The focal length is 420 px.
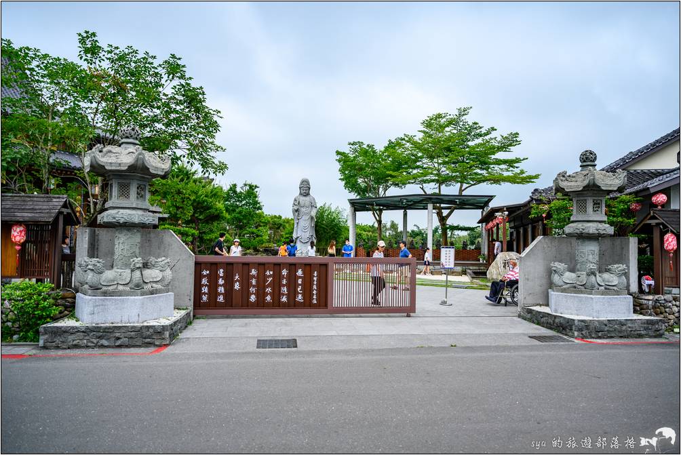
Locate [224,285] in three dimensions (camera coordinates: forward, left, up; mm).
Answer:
(9461, 2611, -1294)

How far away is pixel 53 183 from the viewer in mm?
14008

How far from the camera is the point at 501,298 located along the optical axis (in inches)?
482

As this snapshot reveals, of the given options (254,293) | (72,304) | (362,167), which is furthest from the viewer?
(362,167)

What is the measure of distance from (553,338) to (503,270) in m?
10.5

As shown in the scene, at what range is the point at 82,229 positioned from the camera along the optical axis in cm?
775

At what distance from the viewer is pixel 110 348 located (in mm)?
6844

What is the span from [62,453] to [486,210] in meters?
26.9

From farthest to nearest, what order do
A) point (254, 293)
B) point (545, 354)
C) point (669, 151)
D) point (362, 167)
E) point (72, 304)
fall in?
1. point (362, 167)
2. point (669, 151)
3. point (254, 293)
4. point (72, 304)
5. point (545, 354)

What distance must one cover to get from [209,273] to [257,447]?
6.43m

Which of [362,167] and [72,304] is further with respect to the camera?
[362,167]

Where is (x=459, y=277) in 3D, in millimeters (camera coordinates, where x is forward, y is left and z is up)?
(21312, -6018, -2538)

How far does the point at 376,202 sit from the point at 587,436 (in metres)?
23.8

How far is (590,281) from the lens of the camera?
8.38 metres

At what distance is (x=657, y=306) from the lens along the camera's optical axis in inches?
340

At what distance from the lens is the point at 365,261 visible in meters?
9.85

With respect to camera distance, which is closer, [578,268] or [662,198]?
[578,268]

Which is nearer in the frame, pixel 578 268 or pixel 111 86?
pixel 578 268

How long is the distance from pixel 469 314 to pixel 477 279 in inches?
383

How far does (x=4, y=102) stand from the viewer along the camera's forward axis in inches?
437

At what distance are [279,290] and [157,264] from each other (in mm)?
2811

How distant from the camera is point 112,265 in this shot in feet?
25.8

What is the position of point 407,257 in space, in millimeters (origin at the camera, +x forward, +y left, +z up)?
(11164, -1769, -790)
